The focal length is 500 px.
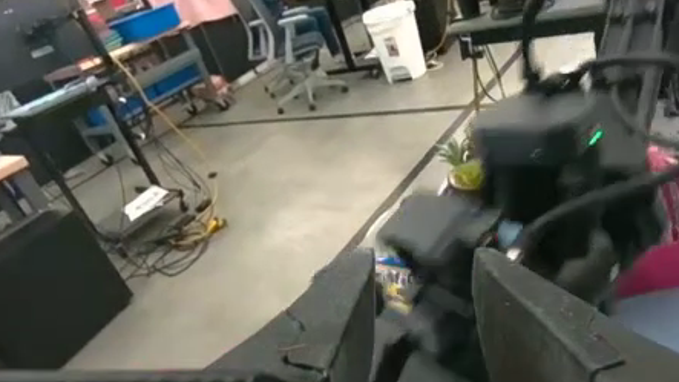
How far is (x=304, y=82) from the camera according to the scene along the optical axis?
4644 millimetres

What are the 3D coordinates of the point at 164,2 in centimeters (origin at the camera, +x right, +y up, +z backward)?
(-169.7, 184.6, -495.1)

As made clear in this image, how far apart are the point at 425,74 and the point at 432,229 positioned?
419.3cm

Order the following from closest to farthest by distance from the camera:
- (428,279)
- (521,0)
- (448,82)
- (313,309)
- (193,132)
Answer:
(313,309)
(428,279)
(521,0)
(448,82)
(193,132)

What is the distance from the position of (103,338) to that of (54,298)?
0.961ft

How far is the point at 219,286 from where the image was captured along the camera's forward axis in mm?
2445

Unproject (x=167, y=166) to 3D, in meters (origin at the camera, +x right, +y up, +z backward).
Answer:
(-1.375, 0.201, -4.125)

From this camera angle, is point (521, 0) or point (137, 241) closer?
point (521, 0)

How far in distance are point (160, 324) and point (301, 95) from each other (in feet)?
9.835

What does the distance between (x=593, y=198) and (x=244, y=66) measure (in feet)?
18.402

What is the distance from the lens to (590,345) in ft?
0.203

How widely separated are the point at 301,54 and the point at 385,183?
2.207 meters

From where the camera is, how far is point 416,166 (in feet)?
9.218

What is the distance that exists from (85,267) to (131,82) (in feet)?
4.936

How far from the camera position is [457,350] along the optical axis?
0.227 m

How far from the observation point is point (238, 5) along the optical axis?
4646 millimetres

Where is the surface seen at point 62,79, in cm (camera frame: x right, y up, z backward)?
(-170.7, 69.4, -318.5)

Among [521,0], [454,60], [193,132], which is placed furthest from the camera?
[193,132]

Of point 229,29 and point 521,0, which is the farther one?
point 229,29

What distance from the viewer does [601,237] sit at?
0.895 feet

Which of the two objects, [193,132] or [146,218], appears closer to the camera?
[146,218]

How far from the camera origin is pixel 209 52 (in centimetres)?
523.2

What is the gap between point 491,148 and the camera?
0.848ft
